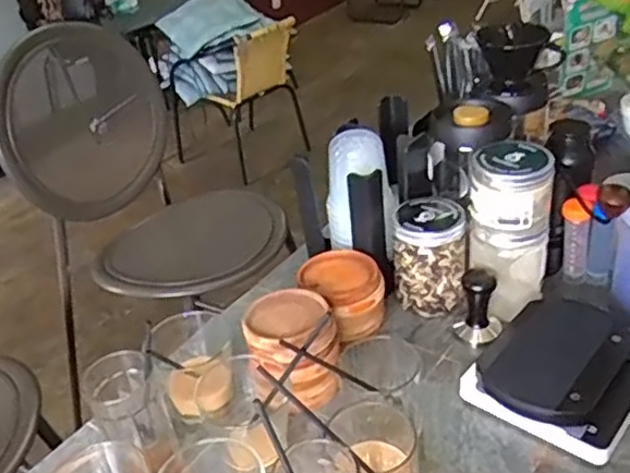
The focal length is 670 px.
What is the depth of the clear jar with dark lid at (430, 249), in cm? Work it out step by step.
Edge pixels: (431, 196), (431, 317)
Actual size ≈ 15.7 cm
Size in pixels = 317 - 196 = 121 px
Distance from the camera = focal length · actual size / size in pixels = 670 · 15.7 / 121 = 86.9 cm
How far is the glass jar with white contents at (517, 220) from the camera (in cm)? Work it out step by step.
Edge pixels: (513, 140), (507, 322)
Actual size ≈ 22.3 cm
Size in pixels = √((513 - 507)² + (322 - 140)²) = 182 px
Distance from the camera = focal length · actual size / size in pixels = 670 · 22.3 / 182 = 82.1 cm
